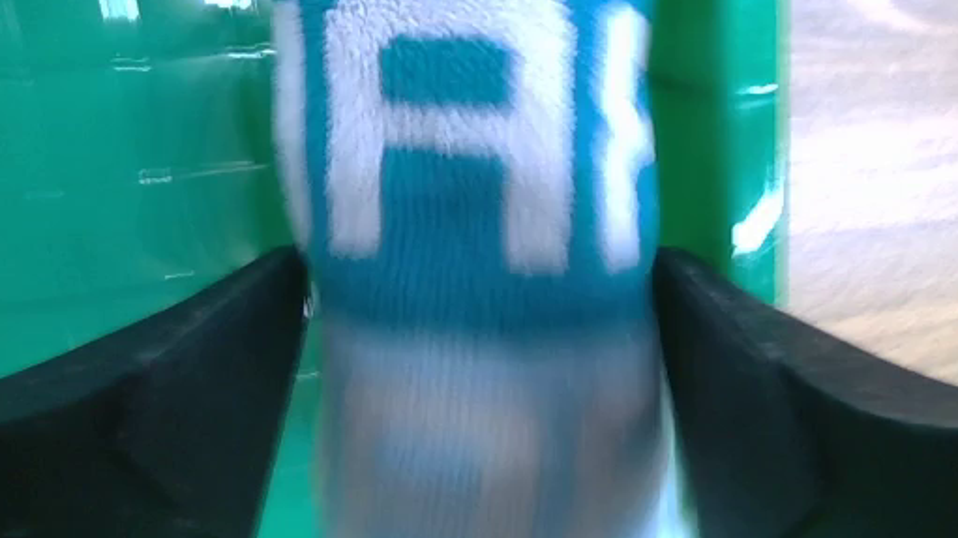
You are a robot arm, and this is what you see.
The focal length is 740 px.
Input: Is the green tray @ 90,0 to your left, gripper-wise? Return JSON.
Output: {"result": true}
Input: Along the line the hand is pointing, how far ahead of the fingertips does the green tray @ 90,0 lie (millimeters)? Roughly is fine. Return JSON.
Output: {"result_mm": 49}
Input: How far does the camera sit from the small rolled towel @ 465,150 (millimeters)? Roughly is fine. Return JSON.
Output: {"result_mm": 109}
